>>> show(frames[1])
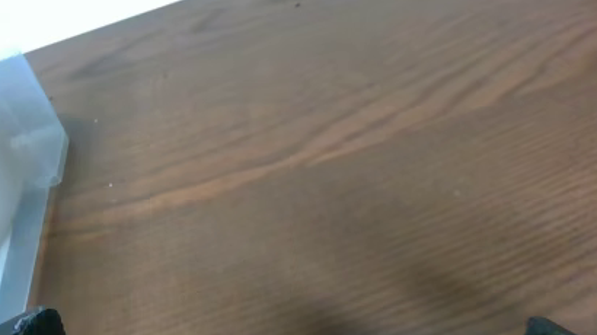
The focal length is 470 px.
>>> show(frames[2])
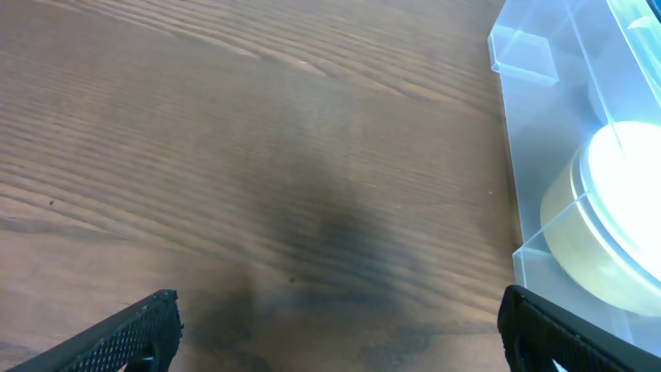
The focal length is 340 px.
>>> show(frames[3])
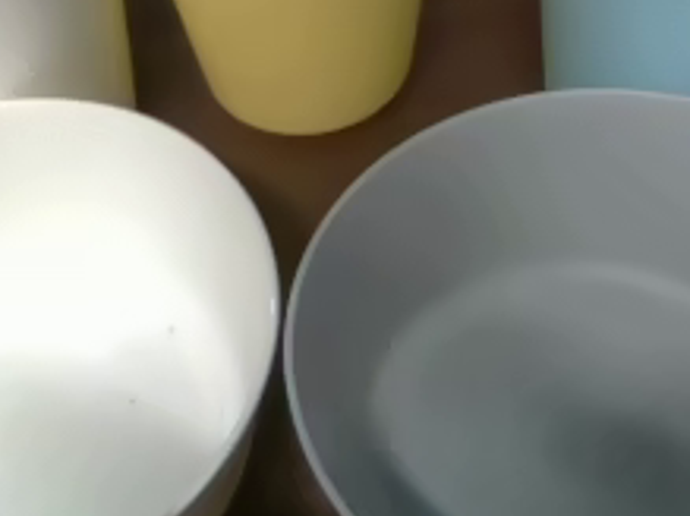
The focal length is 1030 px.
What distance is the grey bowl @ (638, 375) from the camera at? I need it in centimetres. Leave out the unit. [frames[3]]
22.8
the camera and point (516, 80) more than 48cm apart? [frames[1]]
no
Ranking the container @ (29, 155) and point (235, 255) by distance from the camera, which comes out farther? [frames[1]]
container @ (29, 155)
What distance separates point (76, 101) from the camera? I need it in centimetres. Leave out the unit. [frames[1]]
47.2
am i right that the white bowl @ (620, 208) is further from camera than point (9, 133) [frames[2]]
no
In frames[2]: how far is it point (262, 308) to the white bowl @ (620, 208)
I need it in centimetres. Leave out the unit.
19.6
